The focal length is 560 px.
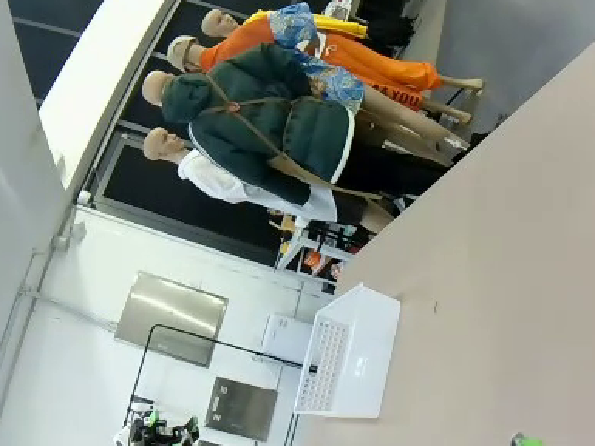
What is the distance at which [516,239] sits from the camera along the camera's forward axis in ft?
1.955

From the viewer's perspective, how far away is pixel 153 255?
14.074 feet

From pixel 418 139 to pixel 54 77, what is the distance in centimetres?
300.1

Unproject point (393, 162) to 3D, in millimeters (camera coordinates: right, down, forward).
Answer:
(393, -253, 2295)

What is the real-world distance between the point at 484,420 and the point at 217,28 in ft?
9.410

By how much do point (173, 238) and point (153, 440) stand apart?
3280 millimetres

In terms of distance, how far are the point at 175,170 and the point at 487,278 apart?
4.178 metres

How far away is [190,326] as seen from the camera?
4.158m

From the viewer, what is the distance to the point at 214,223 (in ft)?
14.737

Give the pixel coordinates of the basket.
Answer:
[348, 349]

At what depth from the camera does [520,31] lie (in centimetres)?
280.8

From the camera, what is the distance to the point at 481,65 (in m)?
3.222

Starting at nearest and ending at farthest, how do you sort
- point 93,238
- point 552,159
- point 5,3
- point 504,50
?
point 552,159 → point 5,3 → point 504,50 → point 93,238

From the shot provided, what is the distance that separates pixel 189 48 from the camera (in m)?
2.433

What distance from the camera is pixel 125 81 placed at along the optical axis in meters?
4.545

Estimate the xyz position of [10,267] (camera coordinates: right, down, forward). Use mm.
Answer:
(-1907, 252, 3382)

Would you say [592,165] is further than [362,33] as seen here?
No

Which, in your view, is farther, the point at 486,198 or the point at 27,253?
the point at 27,253
